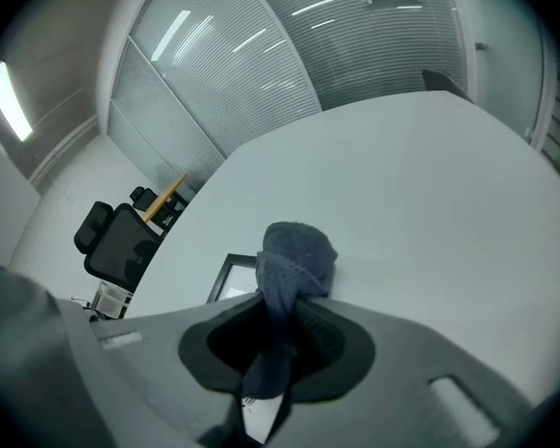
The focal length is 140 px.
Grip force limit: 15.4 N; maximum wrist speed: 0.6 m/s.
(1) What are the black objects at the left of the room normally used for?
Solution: Sitting on
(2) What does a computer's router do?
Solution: Forwards data between networks
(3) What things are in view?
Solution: White table, dark cloth, black-framed object, office chairs, blinds, gripper
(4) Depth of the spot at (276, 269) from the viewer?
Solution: 9.7 cm
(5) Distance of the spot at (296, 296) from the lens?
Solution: 9.3 cm
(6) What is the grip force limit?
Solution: The grip force limit is 15.4 N.
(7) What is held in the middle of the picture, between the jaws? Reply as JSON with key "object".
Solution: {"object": "dark blue-grey cloth"}
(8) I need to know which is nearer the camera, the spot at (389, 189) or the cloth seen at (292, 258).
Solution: the cloth seen at (292, 258)
